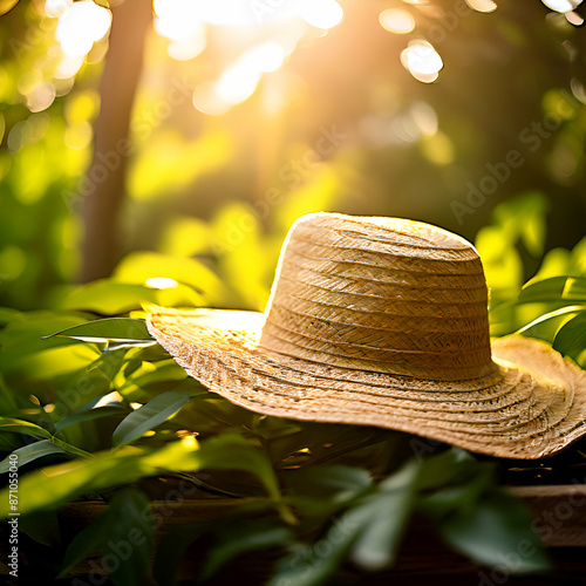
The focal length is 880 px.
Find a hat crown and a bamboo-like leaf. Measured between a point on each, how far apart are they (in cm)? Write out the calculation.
Hat crown: pixel (381, 298), depth ≈ 71.8 cm
Bamboo-like leaf: pixel (107, 331), depth ≈ 73.4 cm
Difference across the image ≈ 22.8 cm
Depth difference = 73.4 − 71.8 = 1.6 cm
Straight-line distance = √(difference across the image² + depth difference²) = √(22.8² + 1.6²) = 22.9 cm
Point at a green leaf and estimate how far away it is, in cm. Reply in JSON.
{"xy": [496, 533], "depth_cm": 56.5}
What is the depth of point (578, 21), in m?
0.975
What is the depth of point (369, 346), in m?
0.720
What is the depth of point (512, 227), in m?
1.037
